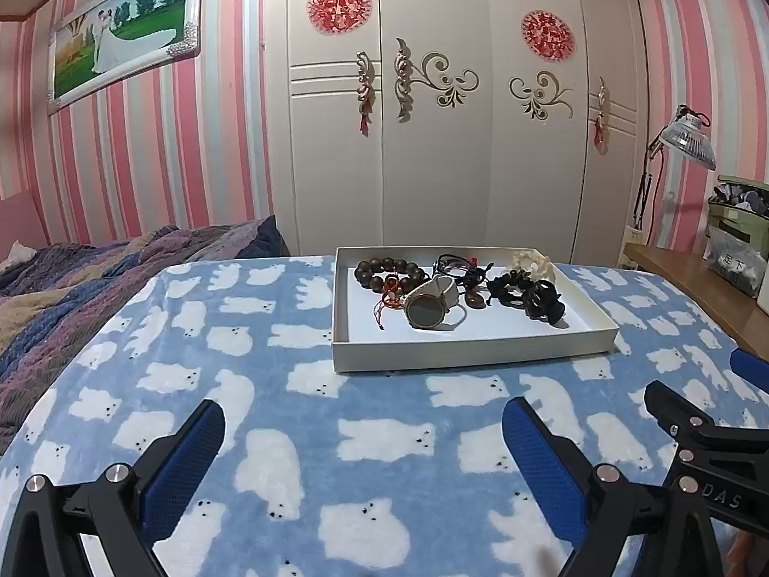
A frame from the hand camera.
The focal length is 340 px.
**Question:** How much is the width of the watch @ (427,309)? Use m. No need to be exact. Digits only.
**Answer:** 0.05

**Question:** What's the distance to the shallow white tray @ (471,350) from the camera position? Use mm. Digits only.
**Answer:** 308

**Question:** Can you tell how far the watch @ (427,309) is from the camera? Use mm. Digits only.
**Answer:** 365

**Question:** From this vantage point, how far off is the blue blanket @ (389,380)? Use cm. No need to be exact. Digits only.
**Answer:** 31

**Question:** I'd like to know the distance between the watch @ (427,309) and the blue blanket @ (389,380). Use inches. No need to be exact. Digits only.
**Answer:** 4

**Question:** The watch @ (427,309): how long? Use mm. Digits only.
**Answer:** 67

